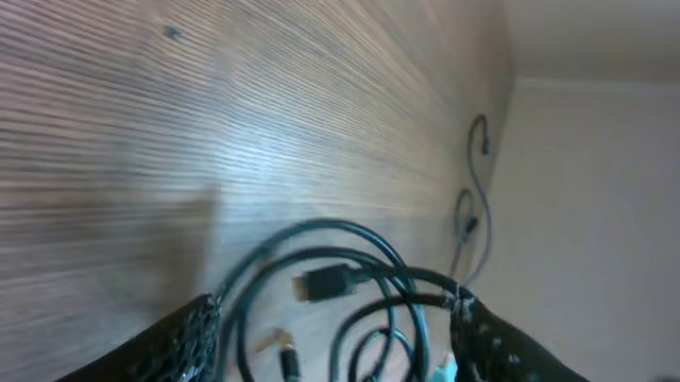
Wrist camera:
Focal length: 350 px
- Guess how far the spot at pixel (x=363, y=93) is from the lens. Use cm.
= 26.9
- Checking: how far is the spot at pixel (x=236, y=64) from the spot at pixel (x=277, y=344), in cm?
= 18.6
- Straight-line distance, the spot at pixel (x=206, y=52) to the spot at pixel (x=363, y=93), in cm?
= 14.3
- The spot at pixel (x=309, y=302): how much farther than the spot at pixel (x=206, y=52), in cm?
= 11.7
- Is the spot at pixel (x=92, y=245) out past 6 cm from the camera? (yes/no)
= Yes
- Tell me the distance from the viewpoint to the spot at pixel (x=236, y=64). Use cm.
= 16.4
- Which one's nearer, the spot at pixel (x=617, y=224) or the spot at pixel (x=277, y=344)?
= spot at pixel (x=277, y=344)
- What's the distance between the spot at pixel (x=617, y=224) and the spot at pixel (x=92, y=245), in cm?
= 99.0
